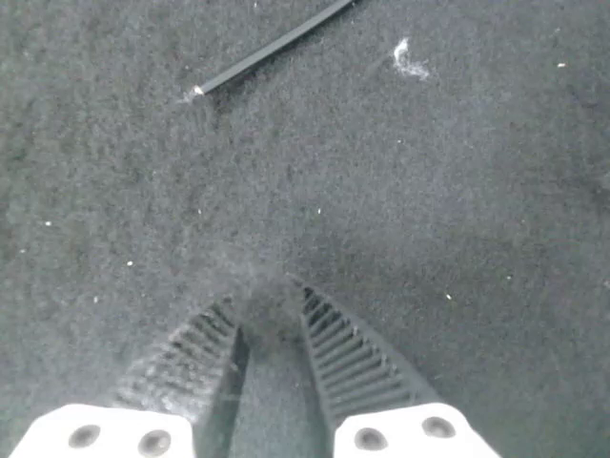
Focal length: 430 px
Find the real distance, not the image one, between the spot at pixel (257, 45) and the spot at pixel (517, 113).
83 millimeters
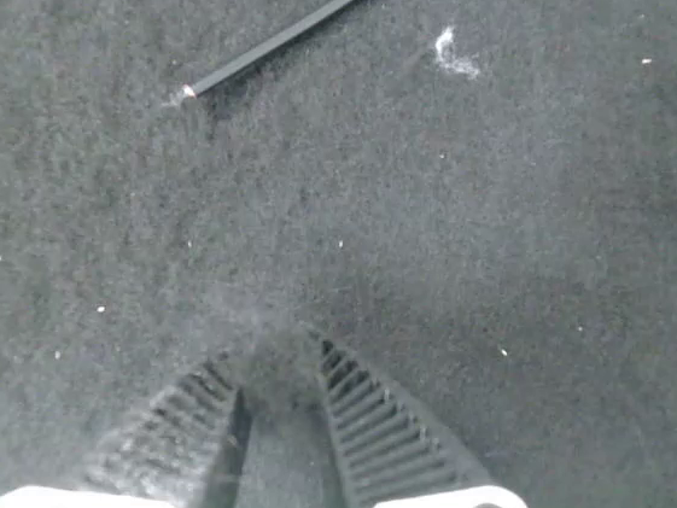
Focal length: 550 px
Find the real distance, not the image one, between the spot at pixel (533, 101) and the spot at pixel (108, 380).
128 millimeters
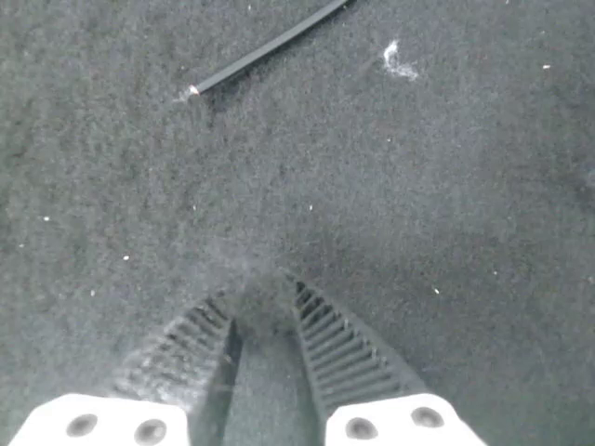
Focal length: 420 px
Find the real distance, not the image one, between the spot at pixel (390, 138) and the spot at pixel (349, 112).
15 millimeters
